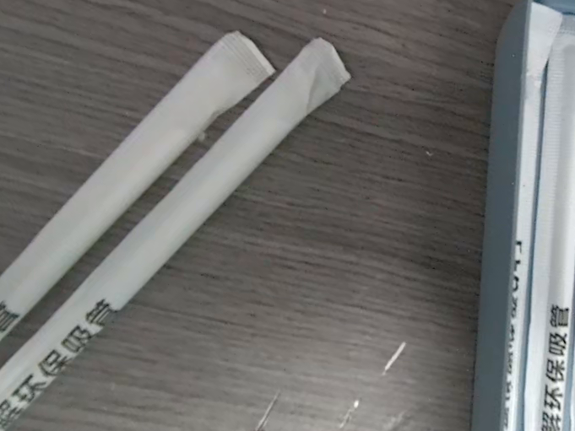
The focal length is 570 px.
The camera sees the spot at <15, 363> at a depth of 16.7 centimetres.
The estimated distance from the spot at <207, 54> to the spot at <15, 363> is 8.8 centimetres.
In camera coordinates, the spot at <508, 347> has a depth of 14.7 centimetres.
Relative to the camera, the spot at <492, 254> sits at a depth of 15.6 centimetres.
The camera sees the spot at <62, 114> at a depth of 16.5 centimetres.
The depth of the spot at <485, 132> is 16.5 centimetres.
